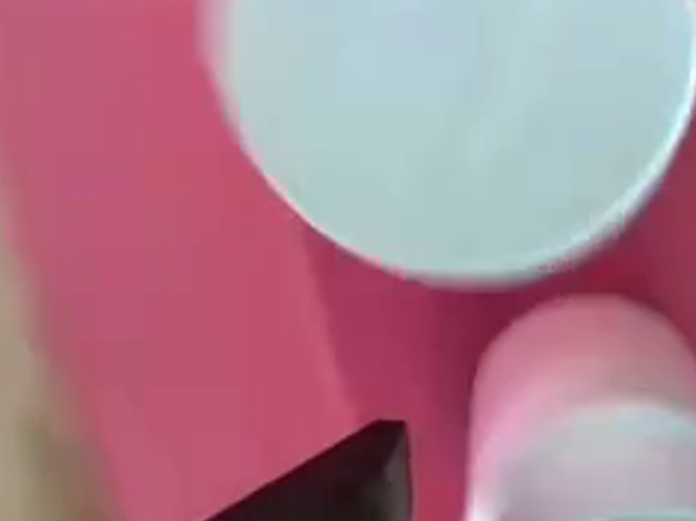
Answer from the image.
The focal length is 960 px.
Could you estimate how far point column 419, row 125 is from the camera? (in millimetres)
91 mm

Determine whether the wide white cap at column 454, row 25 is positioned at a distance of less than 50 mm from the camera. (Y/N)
N

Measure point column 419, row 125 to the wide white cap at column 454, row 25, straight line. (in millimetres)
10 mm

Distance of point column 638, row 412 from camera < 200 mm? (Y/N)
Y

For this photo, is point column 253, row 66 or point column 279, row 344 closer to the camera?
point column 253, row 66

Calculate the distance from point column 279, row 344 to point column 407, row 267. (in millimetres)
81 mm

